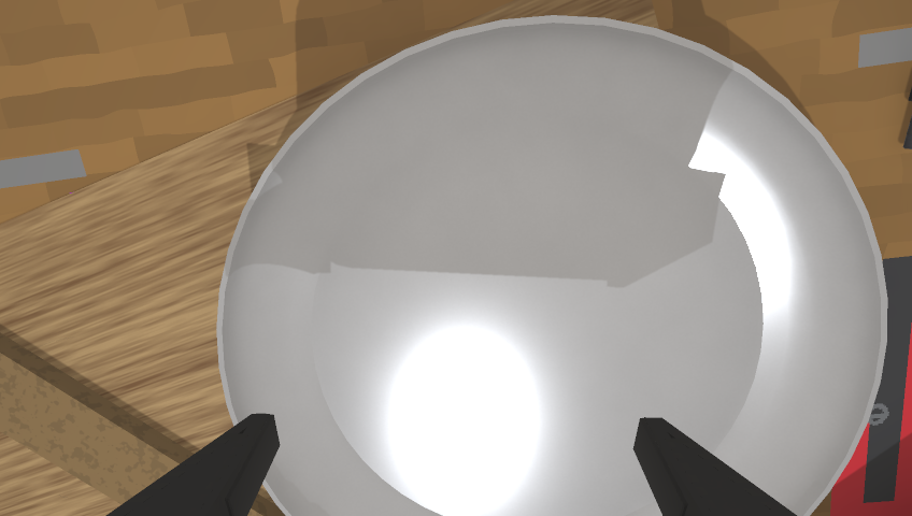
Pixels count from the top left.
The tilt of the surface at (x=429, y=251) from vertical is 90°.
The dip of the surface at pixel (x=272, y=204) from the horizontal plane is 55°.
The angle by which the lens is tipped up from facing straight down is 14°.
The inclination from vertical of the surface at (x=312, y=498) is 40°.
